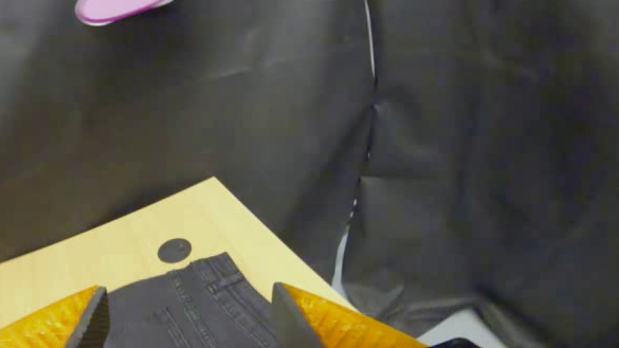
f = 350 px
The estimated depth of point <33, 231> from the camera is 0.422 m.
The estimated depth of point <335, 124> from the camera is 0.750 m.
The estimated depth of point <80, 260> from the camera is 0.437 m.
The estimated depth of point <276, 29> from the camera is 0.563 m.
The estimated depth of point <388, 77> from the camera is 0.763 m.
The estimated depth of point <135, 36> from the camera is 0.403 m.
